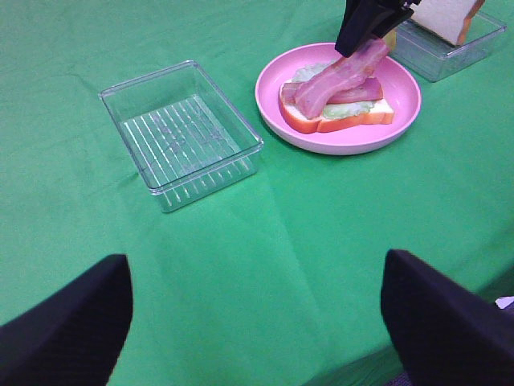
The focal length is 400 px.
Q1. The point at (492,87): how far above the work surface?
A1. Approximately 0.000 metres

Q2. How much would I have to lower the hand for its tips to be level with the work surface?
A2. Approximately 0.243 metres

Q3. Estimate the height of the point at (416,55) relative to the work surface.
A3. Approximately 0.023 metres

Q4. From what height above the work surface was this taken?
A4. Approximately 0.356 metres

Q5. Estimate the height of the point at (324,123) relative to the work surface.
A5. Approximately 0.019 metres

